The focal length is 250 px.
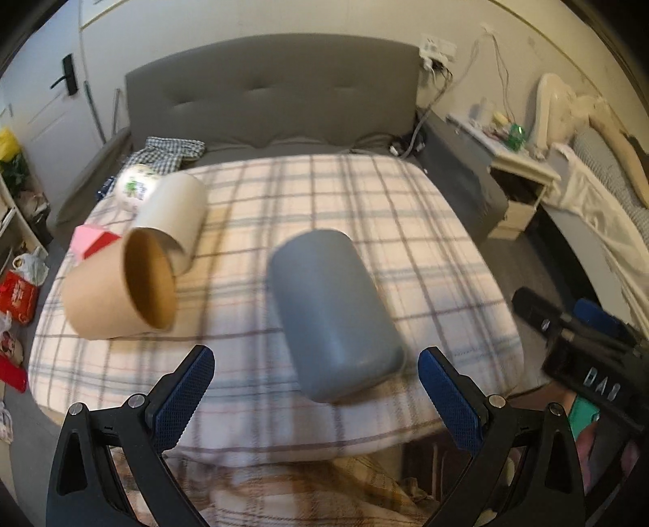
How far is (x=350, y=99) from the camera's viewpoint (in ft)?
2.356

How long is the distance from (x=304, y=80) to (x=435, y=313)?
0.860 metres

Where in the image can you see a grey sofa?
(276,105)

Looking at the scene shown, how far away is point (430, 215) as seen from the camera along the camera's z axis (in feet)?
0.961

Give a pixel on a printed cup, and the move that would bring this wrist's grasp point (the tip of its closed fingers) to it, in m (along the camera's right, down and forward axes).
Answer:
(136, 186), offset (-0.222, -0.147, 0.106)

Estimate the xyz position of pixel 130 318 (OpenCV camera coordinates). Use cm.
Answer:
(-13.4, 3.0, 14.3)

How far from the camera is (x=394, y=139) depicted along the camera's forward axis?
32.13 inches

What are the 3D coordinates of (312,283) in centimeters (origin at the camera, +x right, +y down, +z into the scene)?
(-0.2, 0.4, 15.2)

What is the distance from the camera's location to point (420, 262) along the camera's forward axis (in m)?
0.245

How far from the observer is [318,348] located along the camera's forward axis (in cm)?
13.4

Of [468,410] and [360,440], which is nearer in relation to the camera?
[468,410]

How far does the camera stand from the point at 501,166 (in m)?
0.667

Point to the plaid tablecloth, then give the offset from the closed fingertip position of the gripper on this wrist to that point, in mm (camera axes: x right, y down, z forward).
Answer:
(349, 202), offset (42, -128, 170)

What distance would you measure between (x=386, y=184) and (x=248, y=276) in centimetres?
23.5

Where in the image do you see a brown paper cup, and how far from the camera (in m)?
[122, 292], 0.132 m

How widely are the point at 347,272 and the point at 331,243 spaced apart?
0.025 m

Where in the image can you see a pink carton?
(91, 241)

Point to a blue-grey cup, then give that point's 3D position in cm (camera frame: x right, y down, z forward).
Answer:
(331, 312), at (0.9, 2.0, 14.0)

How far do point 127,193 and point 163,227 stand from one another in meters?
0.141

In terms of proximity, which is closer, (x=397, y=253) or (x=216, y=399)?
(x=216, y=399)

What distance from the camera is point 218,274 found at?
0.755ft

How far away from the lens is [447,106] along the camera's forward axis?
0.816 metres
